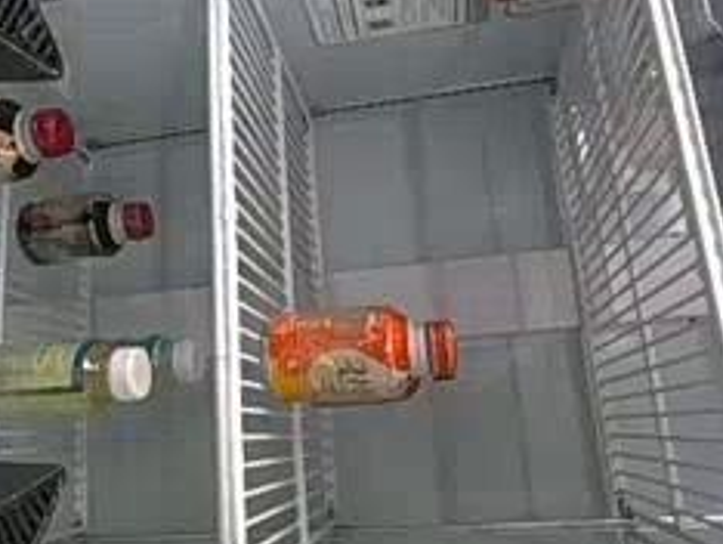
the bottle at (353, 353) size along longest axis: 128 millimetres
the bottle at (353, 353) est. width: 65 millimetres
